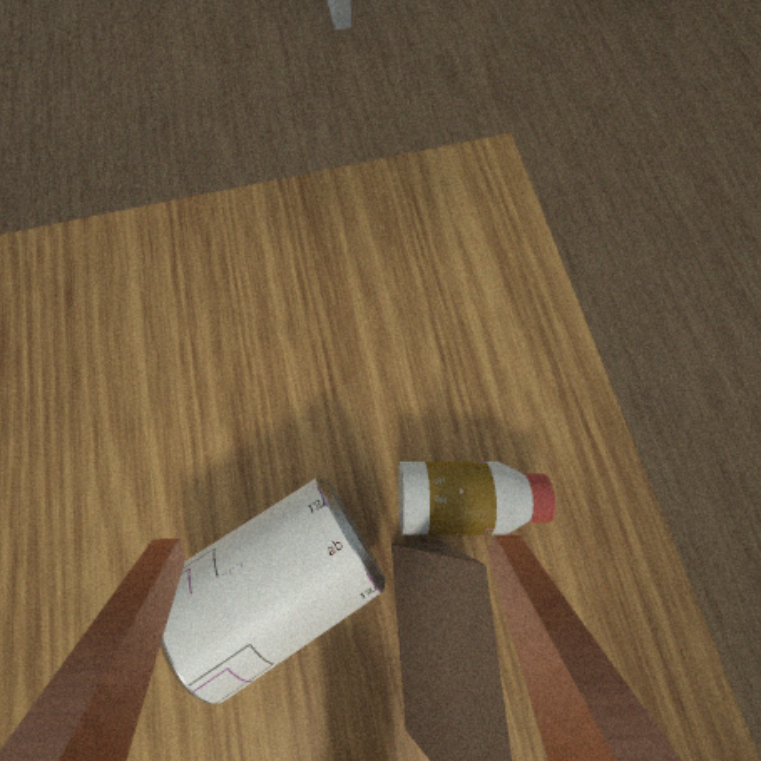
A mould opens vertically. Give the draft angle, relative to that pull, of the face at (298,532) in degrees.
66 degrees
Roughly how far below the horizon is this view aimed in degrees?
74 degrees
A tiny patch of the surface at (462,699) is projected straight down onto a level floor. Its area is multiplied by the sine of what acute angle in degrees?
17 degrees
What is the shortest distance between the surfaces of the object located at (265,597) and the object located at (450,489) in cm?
2.2 cm
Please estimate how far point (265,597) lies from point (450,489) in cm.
11.7 cm
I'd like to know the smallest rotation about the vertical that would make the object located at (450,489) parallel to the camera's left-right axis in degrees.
1 degree
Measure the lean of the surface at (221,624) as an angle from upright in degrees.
87 degrees
